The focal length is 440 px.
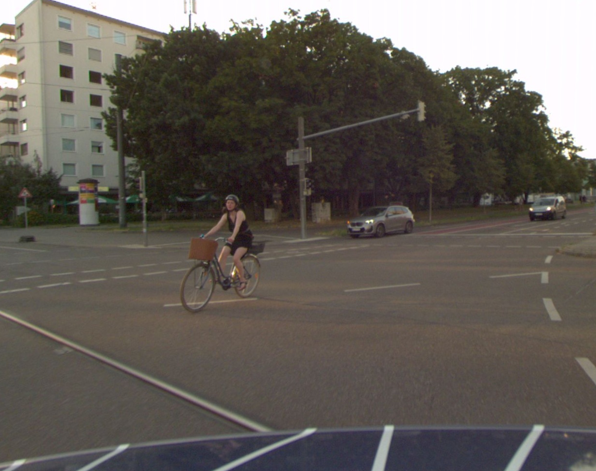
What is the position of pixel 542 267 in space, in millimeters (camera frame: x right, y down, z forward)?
(6016, 812, 9852)

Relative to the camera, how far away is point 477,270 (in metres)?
10.1

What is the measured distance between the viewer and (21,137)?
6007 cm

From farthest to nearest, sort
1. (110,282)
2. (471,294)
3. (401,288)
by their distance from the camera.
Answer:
(110,282) > (401,288) > (471,294)

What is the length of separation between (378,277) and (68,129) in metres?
54.5

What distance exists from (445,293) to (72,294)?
7340mm

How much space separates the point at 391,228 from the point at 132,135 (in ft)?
70.3

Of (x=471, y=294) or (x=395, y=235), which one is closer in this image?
(x=471, y=294)

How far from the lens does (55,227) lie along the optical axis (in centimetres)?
4166

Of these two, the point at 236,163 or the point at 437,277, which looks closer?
the point at 437,277

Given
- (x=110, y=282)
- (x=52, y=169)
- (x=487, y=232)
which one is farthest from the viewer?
(x=52, y=169)

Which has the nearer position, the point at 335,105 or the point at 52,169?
the point at 335,105

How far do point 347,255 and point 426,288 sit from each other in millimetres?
7023

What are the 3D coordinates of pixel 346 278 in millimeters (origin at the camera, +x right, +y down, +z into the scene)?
(1198, 968, 10001)

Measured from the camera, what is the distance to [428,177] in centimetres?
3242

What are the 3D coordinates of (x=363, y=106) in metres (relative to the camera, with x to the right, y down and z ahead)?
(4.64, -8.63, 28.85)

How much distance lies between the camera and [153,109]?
28.2 metres

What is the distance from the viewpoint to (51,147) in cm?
5485

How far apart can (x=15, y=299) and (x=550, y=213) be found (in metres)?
30.0

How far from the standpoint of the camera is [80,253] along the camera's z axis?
68.7ft

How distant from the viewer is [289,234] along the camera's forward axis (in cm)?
2707

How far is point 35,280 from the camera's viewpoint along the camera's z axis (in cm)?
1238

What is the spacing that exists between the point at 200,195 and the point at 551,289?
2428 inches
